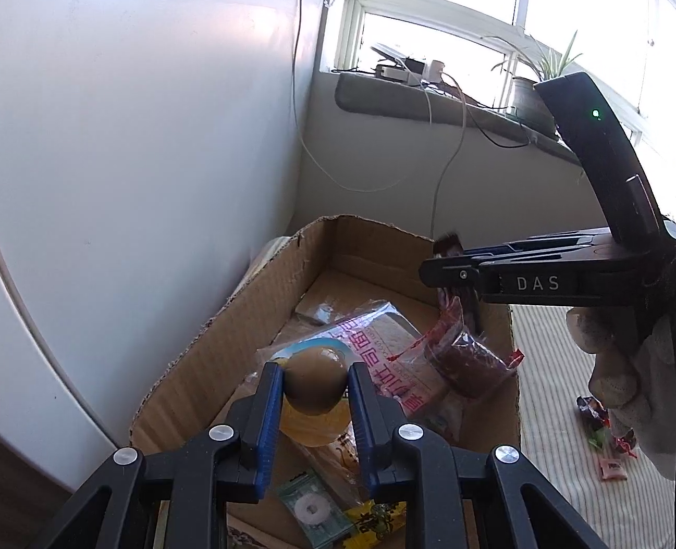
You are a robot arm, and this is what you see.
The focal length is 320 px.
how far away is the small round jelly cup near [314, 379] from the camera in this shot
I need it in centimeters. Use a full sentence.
Seen from the camera, the small round jelly cup near [314, 379] lies at a depth of 11.4 cm.
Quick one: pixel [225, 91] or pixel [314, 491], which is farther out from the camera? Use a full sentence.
Comparing how far pixel [314, 491] and pixel [225, 91] are from the camera, the farther is pixel [225, 91].
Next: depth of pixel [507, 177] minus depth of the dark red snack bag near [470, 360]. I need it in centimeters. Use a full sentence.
Along the optical axis, pixel [507, 177] is offset behind the dark red snack bag near [470, 360] by 43.3 cm.
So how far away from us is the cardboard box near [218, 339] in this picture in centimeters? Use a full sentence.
Relative to the camera, the cardboard box near [218, 339] sits at a depth of 16.4 cm.
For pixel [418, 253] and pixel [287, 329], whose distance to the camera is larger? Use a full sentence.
In this photo, of pixel [418, 253] and pixel [287, 329], the more distant one is pixel [418, 253].
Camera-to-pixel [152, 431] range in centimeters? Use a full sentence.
The photo places pixel [152, 431] at a depth of 11.5 cm.
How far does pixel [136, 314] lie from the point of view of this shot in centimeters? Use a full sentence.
The z-distance from the camera to pixel [136, 314] is 15.4 cm.
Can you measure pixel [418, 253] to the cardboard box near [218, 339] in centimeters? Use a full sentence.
The 3D distance between pixel [418, 253] and the cardboard box near [218, 339] comes to 19.4 cm.
